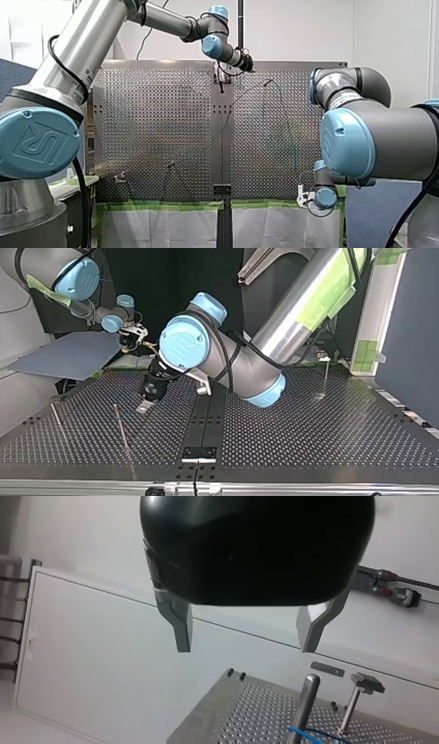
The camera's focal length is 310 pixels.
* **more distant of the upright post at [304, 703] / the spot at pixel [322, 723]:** The spot at pixel [322, 723]
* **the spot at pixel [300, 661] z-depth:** 3.9 ft
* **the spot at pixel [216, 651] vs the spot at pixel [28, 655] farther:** The spot at pixel [28, 655]
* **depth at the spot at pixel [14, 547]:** 5.5 ft
